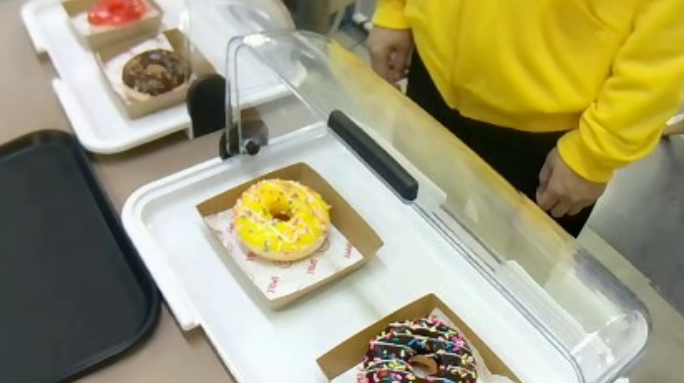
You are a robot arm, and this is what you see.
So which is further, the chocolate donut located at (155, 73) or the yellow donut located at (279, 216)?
The chocolate donut
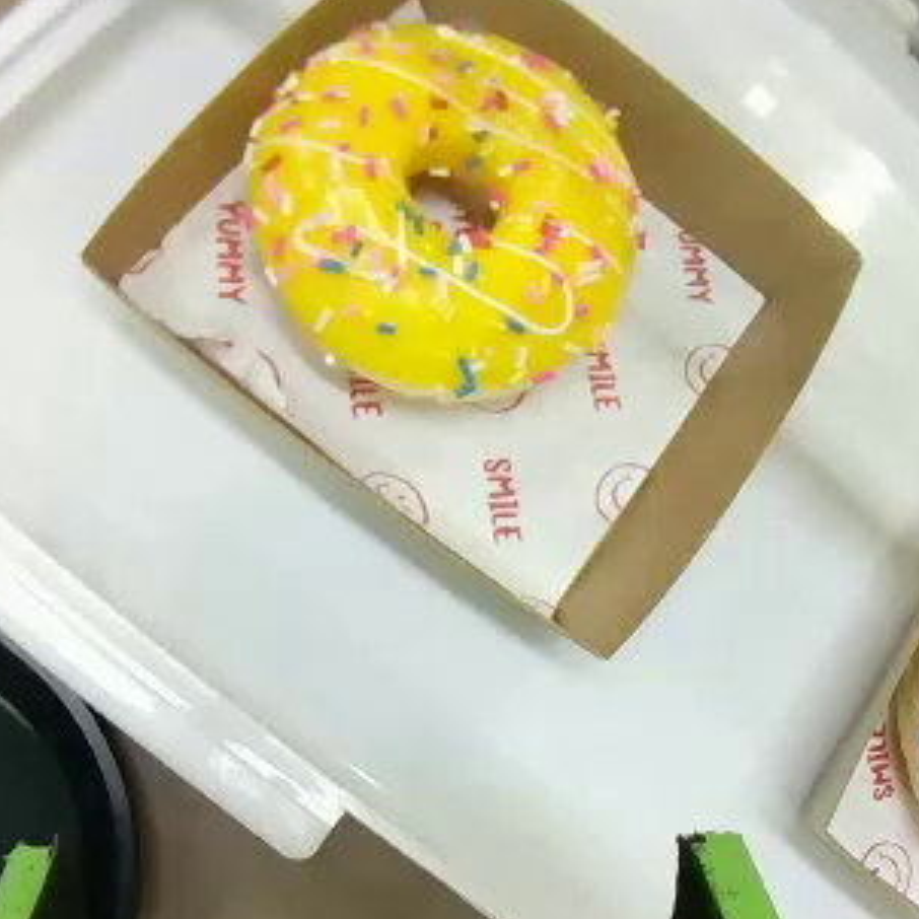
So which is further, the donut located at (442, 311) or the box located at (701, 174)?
The box
